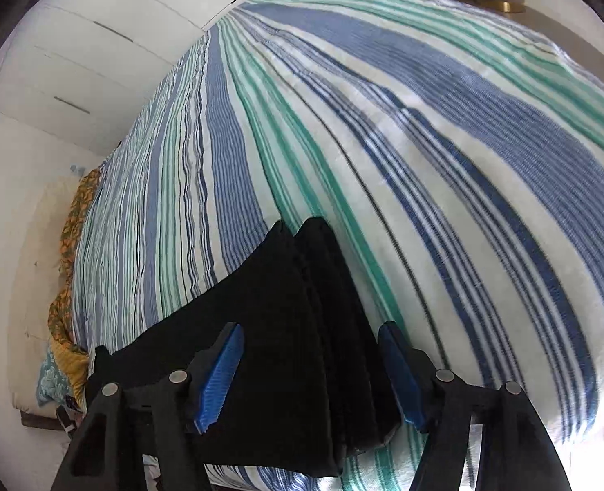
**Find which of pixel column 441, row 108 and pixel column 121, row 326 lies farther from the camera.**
Pixel column 121, row 326 is deeper.

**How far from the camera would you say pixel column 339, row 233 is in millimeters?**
Roughly 152 mm from the viewpoint.

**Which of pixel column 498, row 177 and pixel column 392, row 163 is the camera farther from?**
pixel column 392, row 163

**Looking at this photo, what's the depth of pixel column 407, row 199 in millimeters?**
I'd say 131 mm.

